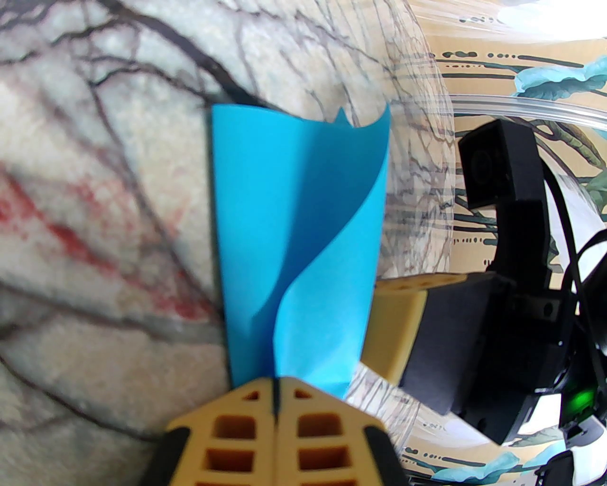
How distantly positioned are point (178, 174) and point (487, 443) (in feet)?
3.06

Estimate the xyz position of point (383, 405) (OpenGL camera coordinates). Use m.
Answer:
(0.106, -0.167, -0.261)

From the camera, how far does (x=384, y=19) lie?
0.18 metres

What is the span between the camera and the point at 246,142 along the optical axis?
0.08 m

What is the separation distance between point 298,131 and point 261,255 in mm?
37

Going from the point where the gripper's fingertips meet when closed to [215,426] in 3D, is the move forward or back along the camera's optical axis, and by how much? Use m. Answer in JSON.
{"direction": "back", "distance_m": 0.027}

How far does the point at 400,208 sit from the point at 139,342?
0.19 m

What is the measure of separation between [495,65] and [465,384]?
1.808 ft

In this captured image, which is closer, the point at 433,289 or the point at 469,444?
the point at 433,289

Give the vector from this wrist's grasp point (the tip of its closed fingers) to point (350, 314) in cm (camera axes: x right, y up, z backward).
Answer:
(2.9, 2.0, -0.4)

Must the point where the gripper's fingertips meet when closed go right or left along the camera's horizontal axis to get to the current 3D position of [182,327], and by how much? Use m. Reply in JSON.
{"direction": "left", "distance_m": 0.017}

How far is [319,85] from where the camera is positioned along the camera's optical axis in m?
0.11

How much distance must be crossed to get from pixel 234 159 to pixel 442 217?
0.41m

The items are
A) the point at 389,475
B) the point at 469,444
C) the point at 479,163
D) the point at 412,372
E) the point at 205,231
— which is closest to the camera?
the point at 389,475

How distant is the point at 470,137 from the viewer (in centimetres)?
13.9

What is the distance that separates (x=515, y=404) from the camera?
80mm

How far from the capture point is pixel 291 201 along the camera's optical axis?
0.282 ft

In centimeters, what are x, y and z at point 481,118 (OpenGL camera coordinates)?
(46.9, 26.0, -56.0)

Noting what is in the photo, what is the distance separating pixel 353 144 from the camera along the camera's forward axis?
0.10 metres

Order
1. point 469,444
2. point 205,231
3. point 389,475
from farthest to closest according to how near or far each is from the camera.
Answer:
point 469,444, point 205,231, point 389,475

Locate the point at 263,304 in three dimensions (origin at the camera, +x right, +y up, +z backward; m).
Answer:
(-0.003, -0.019, -0.083)

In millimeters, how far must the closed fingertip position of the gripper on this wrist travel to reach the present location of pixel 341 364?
29

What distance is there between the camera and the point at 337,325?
0.10 m

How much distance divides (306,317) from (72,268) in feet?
0.21

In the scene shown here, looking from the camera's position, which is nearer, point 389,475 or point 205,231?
point 389,475

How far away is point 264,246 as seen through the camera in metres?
0.08
